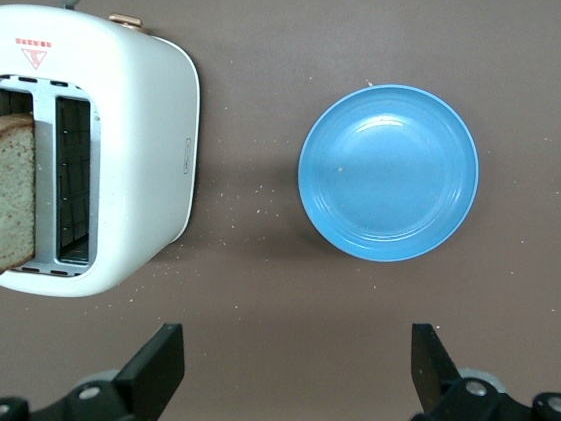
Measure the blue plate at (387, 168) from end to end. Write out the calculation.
True size: about 19.9 cm
Edges: (325, 237), (452, 109)
Size in the image = sqrt((452 - 325)^2 + (237 - 109)^2) = 180 px
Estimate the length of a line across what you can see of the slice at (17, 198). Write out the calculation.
True size: about 11.3 cm
Edges: (17, 114), (17, 266)
Size in the image = 266 - 114 = 152 px
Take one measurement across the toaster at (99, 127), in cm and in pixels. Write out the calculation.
True size: about 20.9 cm
Edges: (99, 291), (100, 18)
Size in the image = sqrt((100 - 99)^2 + (291 - 18)^2) = 273 px
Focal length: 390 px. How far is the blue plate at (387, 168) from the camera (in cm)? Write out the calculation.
Depth = focal length * true size / size in the image = 390 * 19.9 / 180 = 43.1 cm
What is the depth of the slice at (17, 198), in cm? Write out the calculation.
Depth = focal length * true size / size in the image = 390 * 11.3 / 152 = 29.0 cm
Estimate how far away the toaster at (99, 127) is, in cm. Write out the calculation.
Depth = focal length * true size / size in the image = 390 * 20.9 / 273 = 29.9 cm
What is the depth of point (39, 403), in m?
0.51
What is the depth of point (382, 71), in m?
0.43
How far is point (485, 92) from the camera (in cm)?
43.5
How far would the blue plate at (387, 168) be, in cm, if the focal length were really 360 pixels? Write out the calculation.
Depth = focal length * true size / size in the image = 360 * 19.9 / 180 = 39.8 cm
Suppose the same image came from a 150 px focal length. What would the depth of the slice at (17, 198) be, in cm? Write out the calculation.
Depth = focal length * true size / size in the image = 150 * 11.3 / 152 = 11.2 cm
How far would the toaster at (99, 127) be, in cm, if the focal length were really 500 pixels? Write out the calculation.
Depth = focal length * true size / size in the image = 500 * 20.9 / 273 = 38.3 cm
